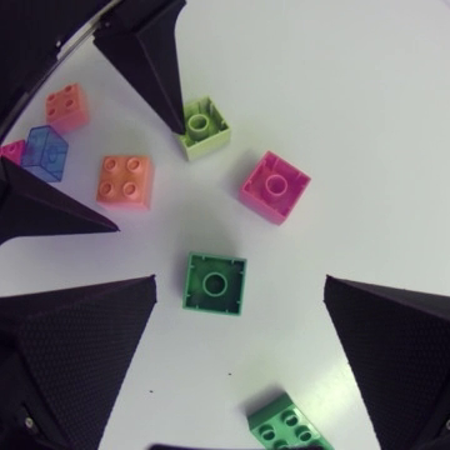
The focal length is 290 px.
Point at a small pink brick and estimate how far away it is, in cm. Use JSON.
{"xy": [275, 185], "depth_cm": 17.2}
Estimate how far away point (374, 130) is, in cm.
20.8
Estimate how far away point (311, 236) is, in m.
0.18
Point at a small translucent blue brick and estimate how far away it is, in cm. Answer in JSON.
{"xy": [48, 148], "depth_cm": 15.9}
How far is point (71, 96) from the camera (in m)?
0.17
